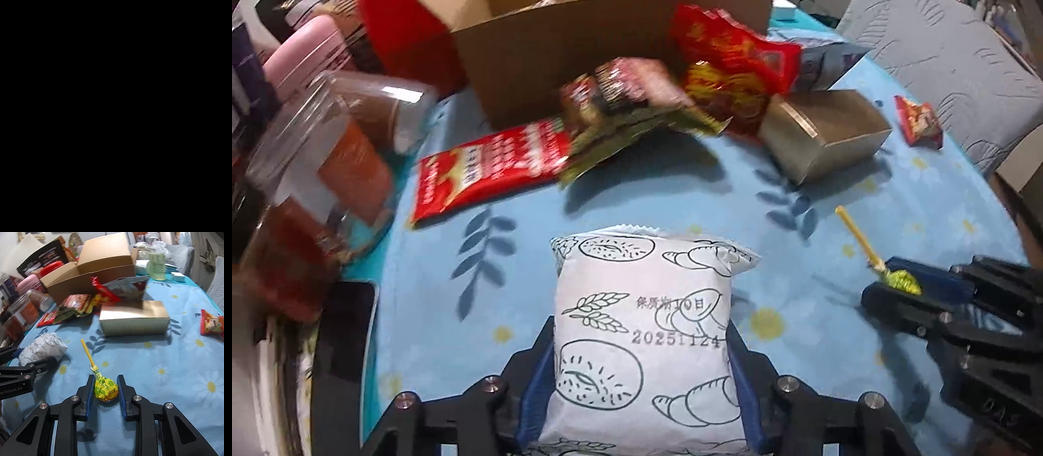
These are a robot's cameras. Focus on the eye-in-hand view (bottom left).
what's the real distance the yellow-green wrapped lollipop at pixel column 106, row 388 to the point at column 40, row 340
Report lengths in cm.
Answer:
12.4 cm
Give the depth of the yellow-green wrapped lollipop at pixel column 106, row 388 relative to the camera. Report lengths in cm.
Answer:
9.7 cm
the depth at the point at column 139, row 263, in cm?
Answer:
32.3 cm
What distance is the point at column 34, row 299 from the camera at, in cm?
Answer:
26.6 cm
